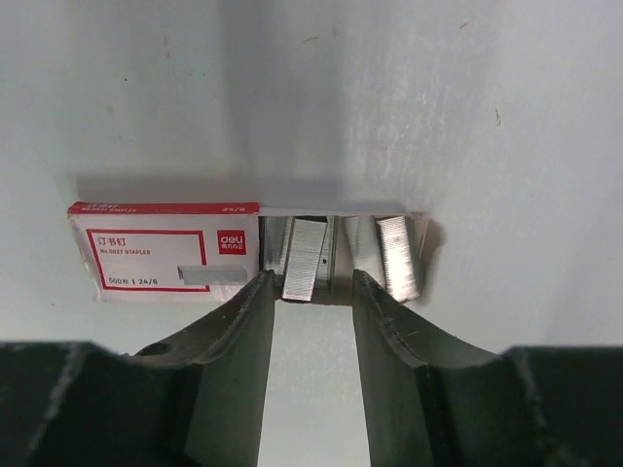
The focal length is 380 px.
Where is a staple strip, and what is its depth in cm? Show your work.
Pixel: (306, 258)
Edge pixels: (287, 257), (319, 263)
Size in pixels = √((319 − 287)² + (263 − 257)²) = 33 px
Actual size ≈ 1.2 cm
Depth = focal length × actual size / size in pixels = 380 × 1.2 / 33 = 13.8 cm
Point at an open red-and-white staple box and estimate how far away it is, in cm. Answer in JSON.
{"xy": [166, 251], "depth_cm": 13.6}
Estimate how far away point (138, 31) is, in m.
0.11
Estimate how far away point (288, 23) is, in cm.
11.5
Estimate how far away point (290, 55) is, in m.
0.12
